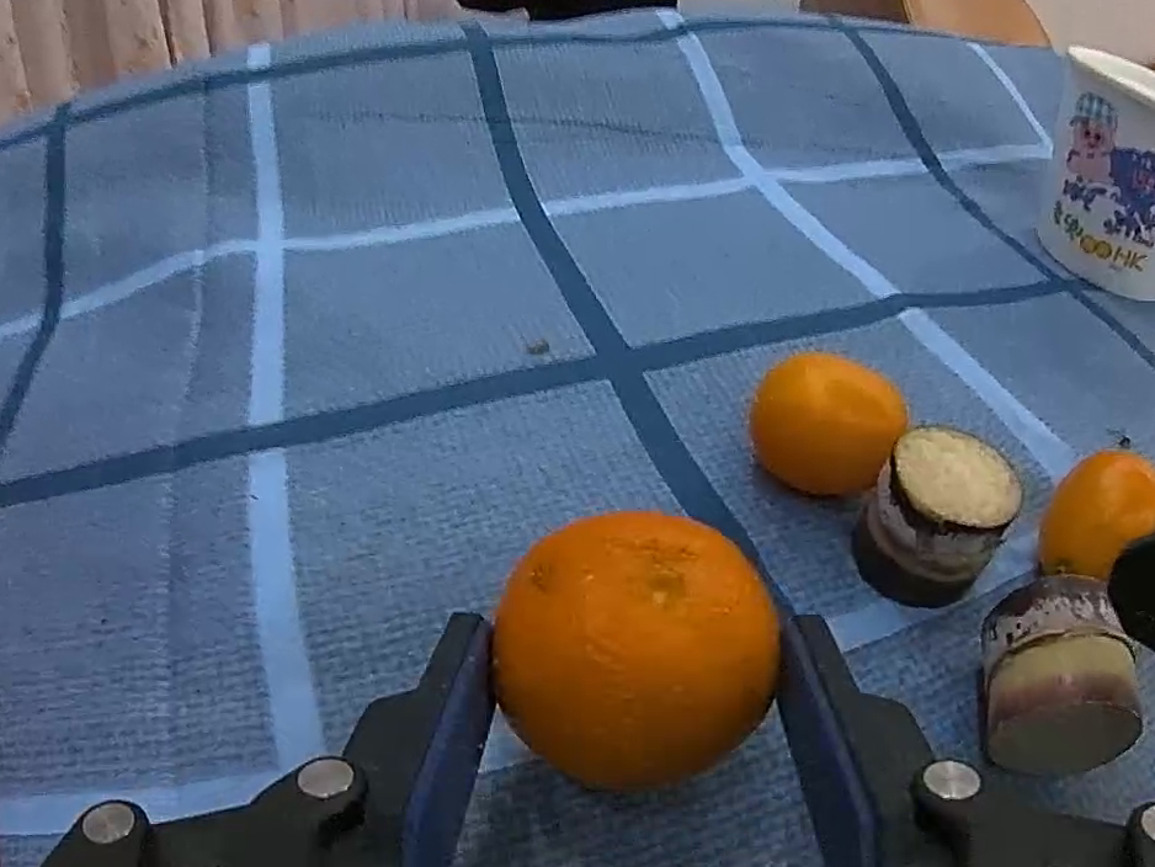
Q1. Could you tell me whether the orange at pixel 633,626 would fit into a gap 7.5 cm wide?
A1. yep

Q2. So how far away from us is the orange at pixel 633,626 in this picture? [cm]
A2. 10.5

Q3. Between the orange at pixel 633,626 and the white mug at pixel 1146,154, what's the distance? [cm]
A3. 29.3

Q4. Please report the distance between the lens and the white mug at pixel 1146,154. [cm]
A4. 24.4

